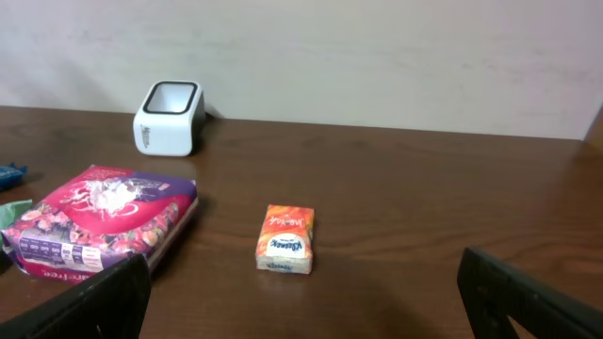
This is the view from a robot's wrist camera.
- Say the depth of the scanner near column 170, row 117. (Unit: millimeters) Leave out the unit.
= 449
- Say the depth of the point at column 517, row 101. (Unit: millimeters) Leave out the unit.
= 573
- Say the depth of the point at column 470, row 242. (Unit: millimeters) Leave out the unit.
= 344
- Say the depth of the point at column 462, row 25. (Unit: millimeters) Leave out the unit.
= 511
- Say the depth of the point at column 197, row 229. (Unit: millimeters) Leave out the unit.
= 347
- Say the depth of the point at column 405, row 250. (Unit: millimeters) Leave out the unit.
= 331
